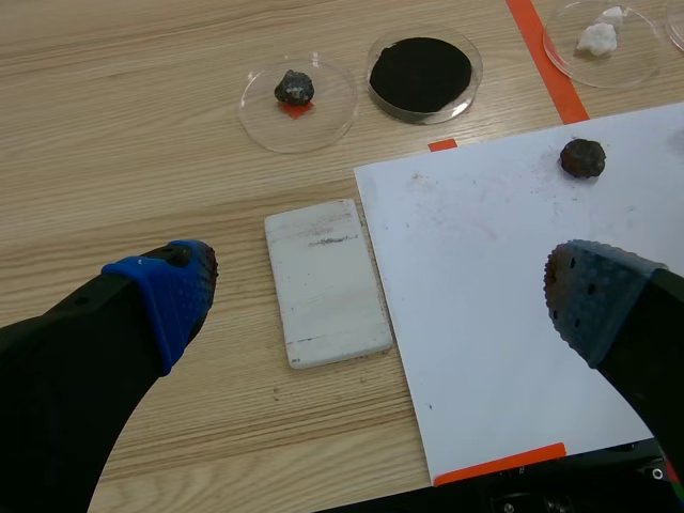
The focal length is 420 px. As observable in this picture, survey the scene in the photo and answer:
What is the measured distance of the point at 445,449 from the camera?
235 millimetres

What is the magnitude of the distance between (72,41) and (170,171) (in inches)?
6.88

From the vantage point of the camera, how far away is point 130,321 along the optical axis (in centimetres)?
8.0

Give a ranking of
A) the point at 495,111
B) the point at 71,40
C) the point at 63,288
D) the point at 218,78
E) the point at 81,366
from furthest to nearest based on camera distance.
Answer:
the point at 71,40
the point at 218,78
the point at 495,111
the point at 63,288
the point at 81,366

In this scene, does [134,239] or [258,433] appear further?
[134,239]

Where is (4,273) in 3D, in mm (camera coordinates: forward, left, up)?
(287, 235, -6)

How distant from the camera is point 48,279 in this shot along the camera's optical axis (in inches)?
11.18

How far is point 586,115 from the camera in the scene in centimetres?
30.9

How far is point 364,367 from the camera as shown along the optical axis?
0.25m

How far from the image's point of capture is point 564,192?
0.29m

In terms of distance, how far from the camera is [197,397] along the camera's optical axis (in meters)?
0.25

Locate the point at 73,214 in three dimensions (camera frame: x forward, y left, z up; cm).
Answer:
(30.1, 19.7, 3.6)

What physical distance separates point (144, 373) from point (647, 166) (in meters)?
0.34

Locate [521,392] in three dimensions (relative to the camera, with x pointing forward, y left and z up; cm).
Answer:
(24.4, -10.2, -7.5)

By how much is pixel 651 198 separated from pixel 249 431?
11.91 inches

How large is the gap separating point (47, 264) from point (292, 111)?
20.6 cm

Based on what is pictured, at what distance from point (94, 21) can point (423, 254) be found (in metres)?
0.36

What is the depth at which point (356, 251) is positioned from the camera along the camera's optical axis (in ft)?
0.88

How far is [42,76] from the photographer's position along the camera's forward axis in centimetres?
35.0

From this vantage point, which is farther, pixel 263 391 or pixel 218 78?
pixel 218 78

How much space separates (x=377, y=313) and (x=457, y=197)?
103mm

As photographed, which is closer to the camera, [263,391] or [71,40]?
[263,391]

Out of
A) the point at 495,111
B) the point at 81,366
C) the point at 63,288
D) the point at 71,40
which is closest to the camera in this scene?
the point at 81,366
